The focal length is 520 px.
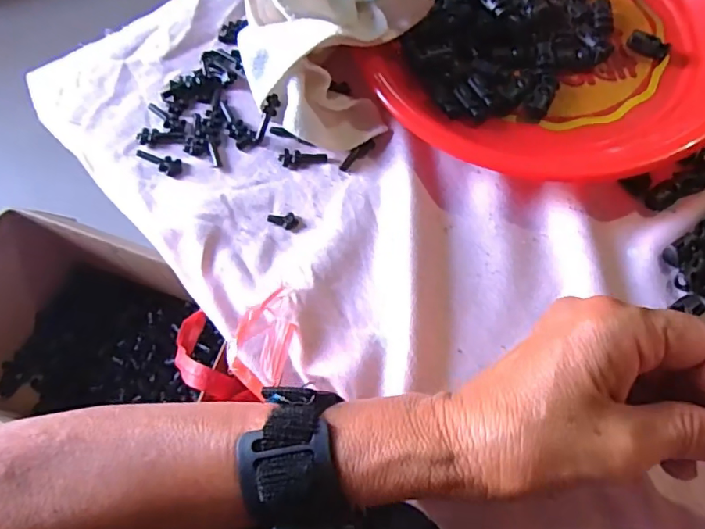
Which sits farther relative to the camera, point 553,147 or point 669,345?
point 553,147

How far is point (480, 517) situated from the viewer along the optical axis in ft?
0.767

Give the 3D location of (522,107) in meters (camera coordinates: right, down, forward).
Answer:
(0.109, -0.100, 0.321)

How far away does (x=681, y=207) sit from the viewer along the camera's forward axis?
0.292m

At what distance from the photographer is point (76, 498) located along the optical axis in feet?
0.656

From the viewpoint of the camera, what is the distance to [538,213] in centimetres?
29.9

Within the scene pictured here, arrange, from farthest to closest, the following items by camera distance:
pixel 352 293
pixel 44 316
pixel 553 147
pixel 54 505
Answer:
1. pixel 44 316
2. pixel 553 147
3. pixel 352 293
4. pixel 54 505

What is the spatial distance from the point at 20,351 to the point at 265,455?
28.84 inches

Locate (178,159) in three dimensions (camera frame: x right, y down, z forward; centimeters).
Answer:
(-10.4, -6.4, 32.8)

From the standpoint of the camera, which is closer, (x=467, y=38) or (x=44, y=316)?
(x=467, y=38)

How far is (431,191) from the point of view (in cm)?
31.2

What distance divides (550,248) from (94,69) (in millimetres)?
314

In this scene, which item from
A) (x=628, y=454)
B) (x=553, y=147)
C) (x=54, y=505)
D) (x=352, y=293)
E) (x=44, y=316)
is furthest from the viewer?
(x=44, y=316)

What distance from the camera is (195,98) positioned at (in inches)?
13.53

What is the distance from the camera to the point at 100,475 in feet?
0.665

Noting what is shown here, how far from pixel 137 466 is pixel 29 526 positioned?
0.126ft

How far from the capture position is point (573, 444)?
17.5cm

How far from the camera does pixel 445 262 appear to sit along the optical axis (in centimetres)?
29.0

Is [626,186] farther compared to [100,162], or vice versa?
[100,162]

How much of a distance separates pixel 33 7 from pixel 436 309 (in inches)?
50.59

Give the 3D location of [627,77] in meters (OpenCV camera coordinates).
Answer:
(0.182, -0.123, 0.325)

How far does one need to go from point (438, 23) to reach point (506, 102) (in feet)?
0.245

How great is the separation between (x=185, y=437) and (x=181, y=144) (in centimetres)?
19.1
